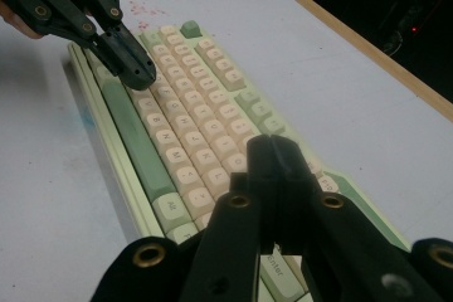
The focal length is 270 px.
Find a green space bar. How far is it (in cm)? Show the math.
Pixel: (156, 181)
Opposite edges: (125, 145), (146, 134)
Size in pixels = √((146 − 125)² + (145 − 134)²) = 24 px
Actual size ≈ 1.6 cm
Distance from the camera = focal length × actual size ÷ size in pixels = 270 × 1.6 ÷ 24 = 18.0 cm
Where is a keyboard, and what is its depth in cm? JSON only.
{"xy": [178, 127], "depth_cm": 21.2}
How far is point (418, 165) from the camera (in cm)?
29.5
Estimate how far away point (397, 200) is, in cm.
25.6
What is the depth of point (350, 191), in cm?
20.6
